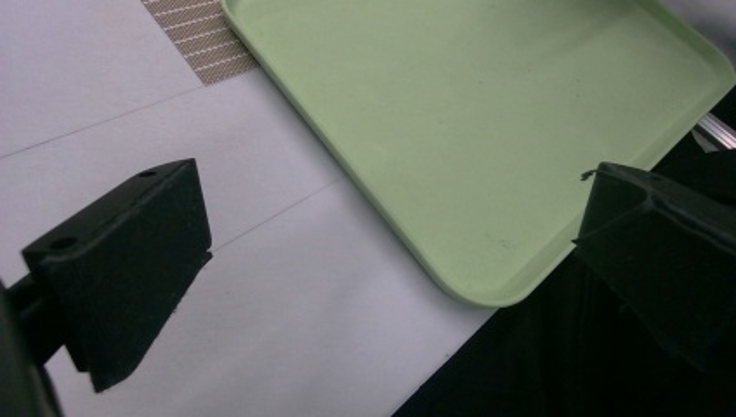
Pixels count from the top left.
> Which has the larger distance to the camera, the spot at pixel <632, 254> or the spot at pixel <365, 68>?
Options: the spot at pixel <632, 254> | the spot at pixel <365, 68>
the spot at pixel <365, 68>
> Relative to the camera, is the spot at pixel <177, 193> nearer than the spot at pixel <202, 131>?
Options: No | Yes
Yes
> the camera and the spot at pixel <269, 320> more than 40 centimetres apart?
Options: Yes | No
No
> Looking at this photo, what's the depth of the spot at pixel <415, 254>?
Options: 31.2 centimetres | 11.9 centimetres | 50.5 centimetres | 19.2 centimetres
19.2 centimetres
